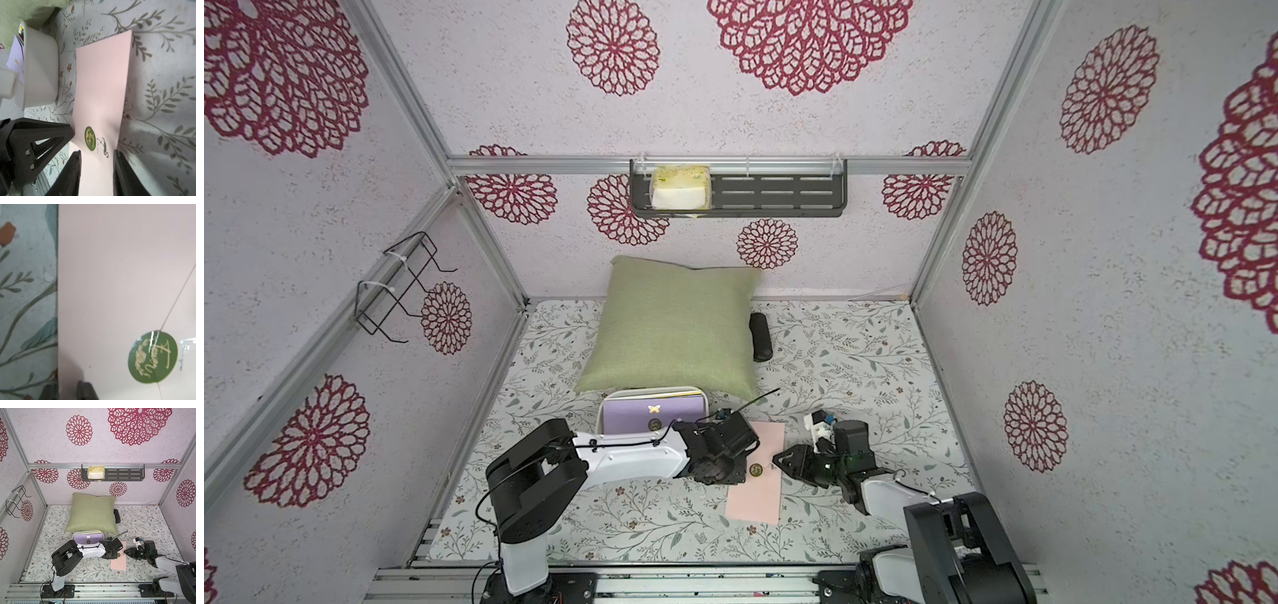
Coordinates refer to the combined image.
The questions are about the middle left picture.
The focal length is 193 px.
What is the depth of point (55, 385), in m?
0.091
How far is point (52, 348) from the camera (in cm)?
8.8
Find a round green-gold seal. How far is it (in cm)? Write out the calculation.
Position in the image: (152, 357)
Edge pixels: (145, 383), (161, 331)
Span in the image = sqrt((161 - 145)**2 + (383 - 331)**2) = 54 px
Real span ~ 2.7 cm
Distance = focal length * real span / span in the image = 193 * 2.7 / 54 = 9.7 cm
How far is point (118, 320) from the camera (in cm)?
9.1
